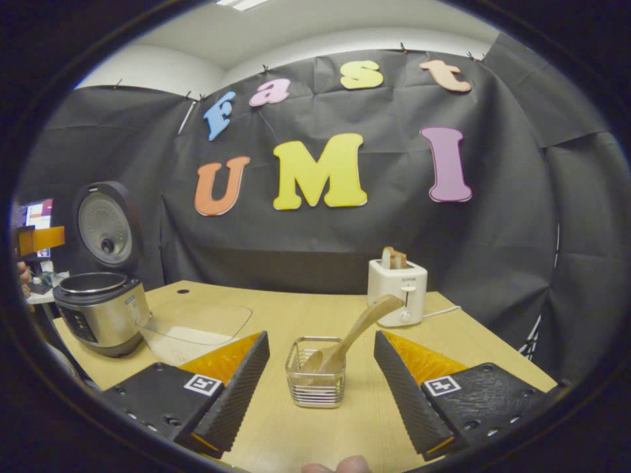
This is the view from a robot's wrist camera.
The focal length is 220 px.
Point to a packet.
Not visible.

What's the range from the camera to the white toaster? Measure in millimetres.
467 mm.

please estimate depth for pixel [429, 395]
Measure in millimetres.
52 mm.

